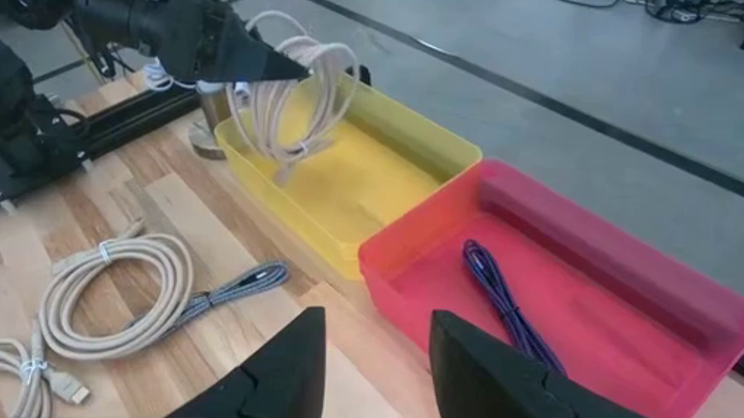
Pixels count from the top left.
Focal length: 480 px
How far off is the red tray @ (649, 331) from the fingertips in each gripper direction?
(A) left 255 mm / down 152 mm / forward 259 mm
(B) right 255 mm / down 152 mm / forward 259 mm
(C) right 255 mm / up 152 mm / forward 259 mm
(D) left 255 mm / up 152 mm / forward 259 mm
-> B
